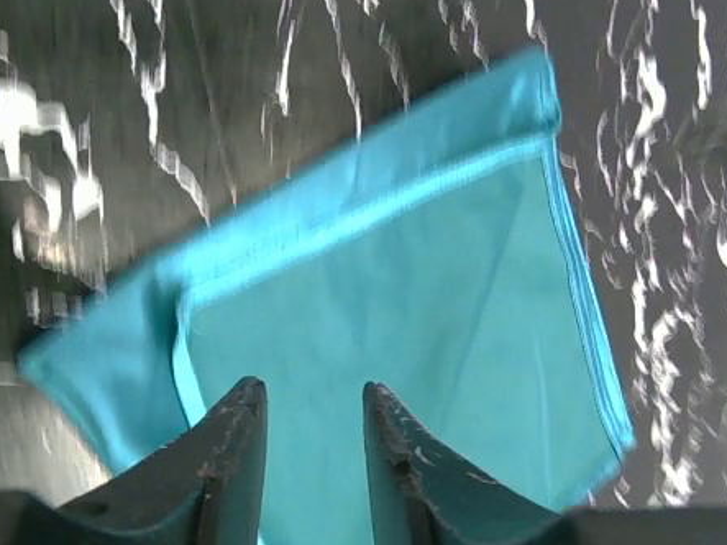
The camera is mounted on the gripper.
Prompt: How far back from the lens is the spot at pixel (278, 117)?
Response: 23.3 cm

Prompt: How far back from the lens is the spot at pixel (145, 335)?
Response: 20.1 cm

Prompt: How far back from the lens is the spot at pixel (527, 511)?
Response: 6.9 cm

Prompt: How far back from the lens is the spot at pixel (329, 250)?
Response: 24.5 cm

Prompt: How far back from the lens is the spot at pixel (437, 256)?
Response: 27.9 cm

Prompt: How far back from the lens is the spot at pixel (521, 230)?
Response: 30.7 cm

